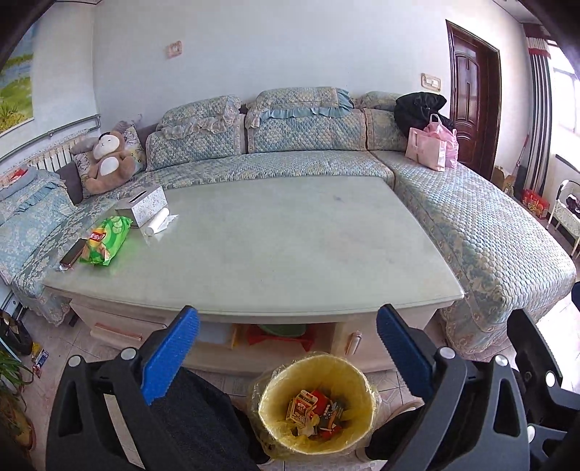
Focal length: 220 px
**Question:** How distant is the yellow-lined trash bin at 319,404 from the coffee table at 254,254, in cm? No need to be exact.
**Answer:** 48

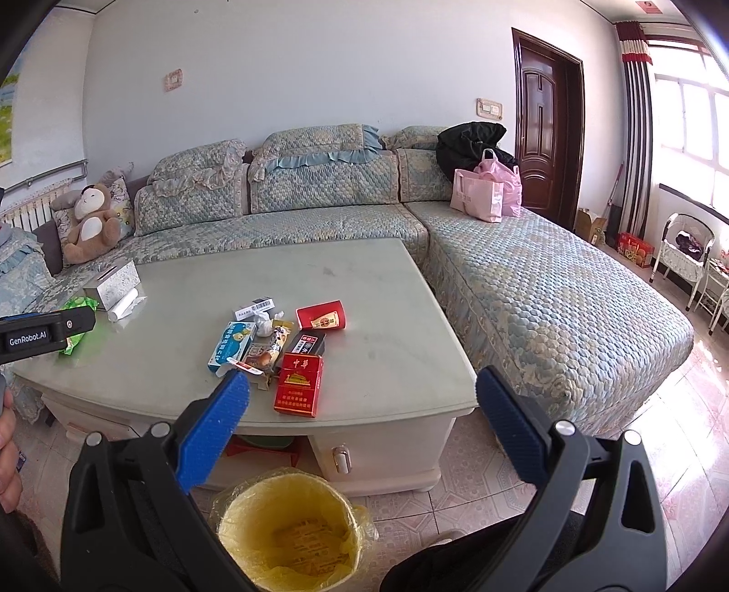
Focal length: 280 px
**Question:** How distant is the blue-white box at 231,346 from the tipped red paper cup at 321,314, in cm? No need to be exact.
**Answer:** 17

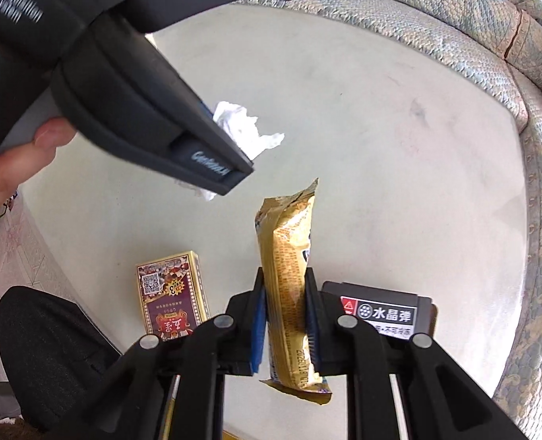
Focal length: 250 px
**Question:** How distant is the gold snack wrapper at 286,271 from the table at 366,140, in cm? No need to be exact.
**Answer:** 19

